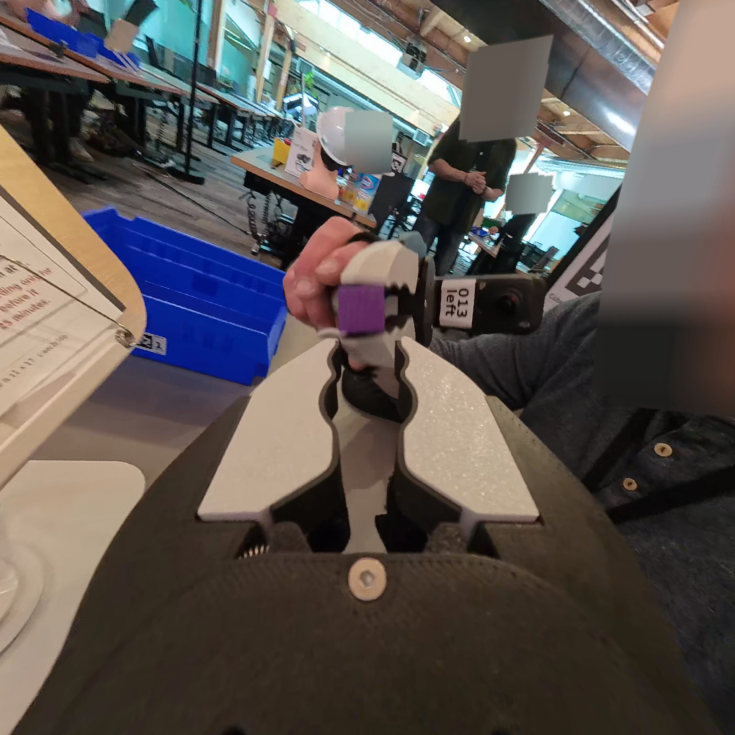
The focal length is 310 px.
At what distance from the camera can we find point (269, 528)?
0.202 ft

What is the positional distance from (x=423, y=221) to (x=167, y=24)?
5.619 meters

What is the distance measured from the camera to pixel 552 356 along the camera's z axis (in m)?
0.392

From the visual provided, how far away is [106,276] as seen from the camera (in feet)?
0.721

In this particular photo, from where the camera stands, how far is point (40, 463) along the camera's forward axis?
273 millimetres

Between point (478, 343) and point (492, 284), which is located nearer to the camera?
point (492, 284)

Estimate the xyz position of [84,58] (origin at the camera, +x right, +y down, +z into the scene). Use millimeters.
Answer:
(-1836, -2007, 2002)

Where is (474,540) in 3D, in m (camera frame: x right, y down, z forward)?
(0.022, 0.035, 0.063)

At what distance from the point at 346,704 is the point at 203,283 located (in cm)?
60.2

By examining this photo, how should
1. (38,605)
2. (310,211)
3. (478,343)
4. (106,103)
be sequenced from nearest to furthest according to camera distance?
(38,605) < (478,343) < (310,211) < (106,103)

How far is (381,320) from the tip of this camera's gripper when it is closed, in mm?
13

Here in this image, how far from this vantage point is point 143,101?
3.111 meters

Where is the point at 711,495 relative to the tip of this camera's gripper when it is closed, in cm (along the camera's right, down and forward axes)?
(25.5, 10.6, 8.6)

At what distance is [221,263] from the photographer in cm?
52.3

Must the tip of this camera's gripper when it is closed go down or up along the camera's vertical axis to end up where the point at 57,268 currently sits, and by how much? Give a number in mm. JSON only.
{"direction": "up", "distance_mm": 48}

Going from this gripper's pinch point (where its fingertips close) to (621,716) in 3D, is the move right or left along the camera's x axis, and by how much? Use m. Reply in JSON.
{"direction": "right", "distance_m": 0.030}

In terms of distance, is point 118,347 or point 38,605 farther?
point 38,605

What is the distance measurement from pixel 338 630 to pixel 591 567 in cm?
4.5

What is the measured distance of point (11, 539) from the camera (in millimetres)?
229

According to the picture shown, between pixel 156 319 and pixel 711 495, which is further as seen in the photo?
pixel 156 319

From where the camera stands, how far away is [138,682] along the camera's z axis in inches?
1.55

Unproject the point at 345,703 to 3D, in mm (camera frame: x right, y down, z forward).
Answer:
(-3, 41, 38)

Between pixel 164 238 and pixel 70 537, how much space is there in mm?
437

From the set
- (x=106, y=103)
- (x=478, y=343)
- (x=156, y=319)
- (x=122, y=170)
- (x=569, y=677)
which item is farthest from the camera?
(x=106, y=103)

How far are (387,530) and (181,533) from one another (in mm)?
347

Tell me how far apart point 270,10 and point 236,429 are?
774.1 cm

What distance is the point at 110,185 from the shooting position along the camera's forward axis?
8.124ft
